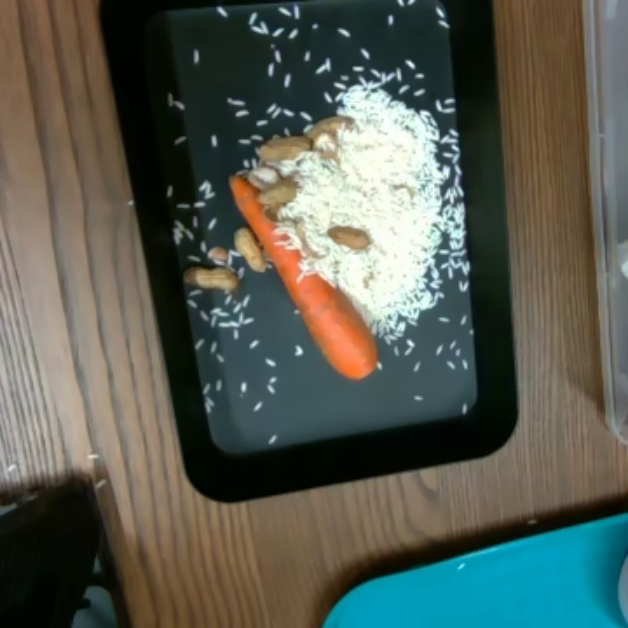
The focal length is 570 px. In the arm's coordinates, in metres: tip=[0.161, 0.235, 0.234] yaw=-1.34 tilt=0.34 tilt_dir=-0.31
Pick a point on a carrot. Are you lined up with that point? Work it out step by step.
Carrot: pixel (341, 334)
Going straight down, the gripper lands at: (292, 307)
Offset right in the picture: about 0.025 m
Offset up in the picture: about -0.012 m
Picture right, in the arm's axes = (cos(yaw), sin(yaw)) = (cos(-1.34), sin(-1.34)) = (0.229, -0.973)
Picture up, in the arm's axes = (-sin(yaw), cos(yaw)) = (0.973, 0.229)
Move = offset right * picture right + offset up * picture up = 0.025 * (0.229, -0.973) + (-0.012) * (0.973, 0.229) = (-0.006, -0.027) m
Target = tip + move = (0.161, 0.235) + (-0.006, -0.027) = (0.155, 0.208) m
Distance to move = sqrt((-0.006)^2 + (-0.027)^2) = 0.028 m
Lined up (within 0.02 m)? 0.028 >= 0.02, so no
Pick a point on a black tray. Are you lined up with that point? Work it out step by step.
Black tray: pixel (337, 430)
Going straight down, the gripper lands at: (292, 307)
Offset right in the picture: about 0.026 m
Offset up in the picture: about -0.076 m
Picture right, in the arm's axes = (cos(yaw), sin(yaw)) = (cos(-1.34), sin(-1.34)) = (0.229, -0.973)
Picture up, in the arm's axes = (-sin(yaw), cos(yaw)) = (0.973, 0.229)
Move = offset right * picture right + offset up * picture up = 0.026 * (0.229, -0.973) + (-0.076) * (0.973, 0.229) = (-0.068, -0.043) m
Target = tip + move = (0.161, 0.235) + (-0.068, -0.043) = (0.093, 0.192) m
Distance to move = sqrt((-0.068)^2 + (-0.043)^2) = 0.080 m
Lined up (within 0.02 m)? 0.080 >= 0.02, so no
